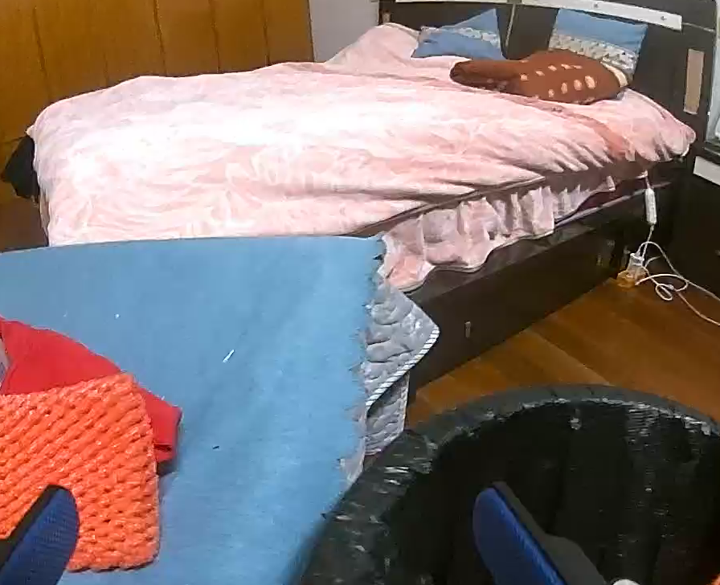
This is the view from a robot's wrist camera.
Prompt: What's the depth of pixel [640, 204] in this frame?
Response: 133.3 centimeters from the camera.

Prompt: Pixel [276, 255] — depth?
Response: It's roughly 45.0 centimeters from the lens.

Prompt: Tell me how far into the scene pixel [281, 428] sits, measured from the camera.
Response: Somewhere near 26.9 centimeters.

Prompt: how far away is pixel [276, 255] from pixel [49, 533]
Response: They're about 38.0 centimeters apart.

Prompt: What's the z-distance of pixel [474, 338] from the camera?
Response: Roughly 105.9 centimeters from the viewpoint.

